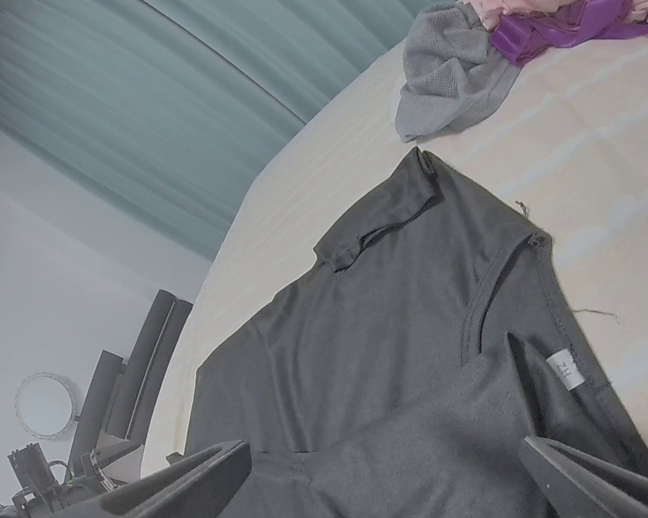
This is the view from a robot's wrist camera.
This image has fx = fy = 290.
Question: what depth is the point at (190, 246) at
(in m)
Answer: 2.67 m

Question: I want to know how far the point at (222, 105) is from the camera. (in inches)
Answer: 62 in

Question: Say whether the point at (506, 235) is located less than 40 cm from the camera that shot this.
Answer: Yep

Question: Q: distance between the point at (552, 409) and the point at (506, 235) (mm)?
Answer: 113 mm

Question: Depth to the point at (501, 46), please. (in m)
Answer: 0.26 m

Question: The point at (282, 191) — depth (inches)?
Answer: 32 in

